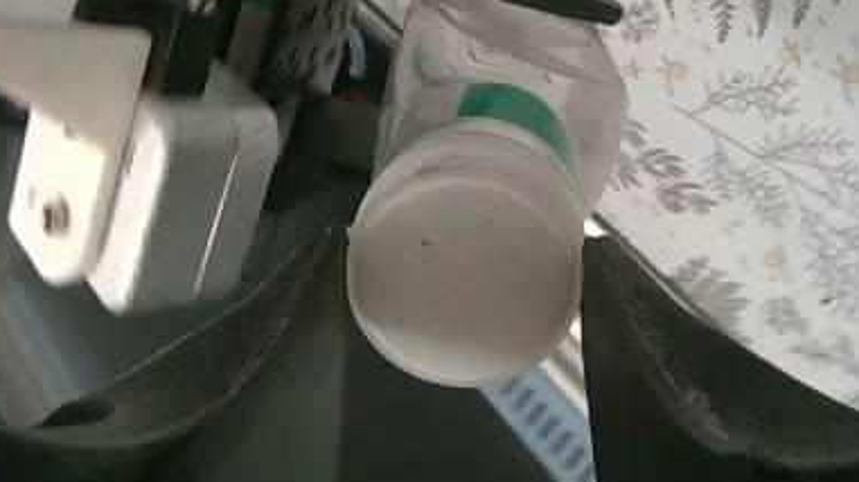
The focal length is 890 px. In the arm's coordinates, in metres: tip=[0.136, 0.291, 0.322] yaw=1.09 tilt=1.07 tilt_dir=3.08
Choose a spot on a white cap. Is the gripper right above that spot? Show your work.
White cap: pixel (461, 266)
Spot straight below the gripper: (469, 247)
Gap right in the picture ≈ 0.005 m
Gap up in the picture ≈ -0.003 m
Picture right, in the arm's axes = (cos(yaw), sin(yaw)) = (cos(1.09), sin(1.09)) = (0.462, 0.887)
Picture up, in the arm's axes = (-sin(yaw), cos(yaw)) = (-0.887, 0.462)
Move = gap right × picture right + gap up × picture up = 0.005 × (0.462, 0.887) + (-0.003) × (-0.887, 0.462) = (0.005, 0.003) m
New position = tip + move = (0.136, 0.291) + (0.005, 0.003) = (0.141, 0.294) m
Length of the move = √(0.005² + 0.003²) = 0.006 m
Lined up (within 0.02 m)? 0.006 < 0.02, so yes
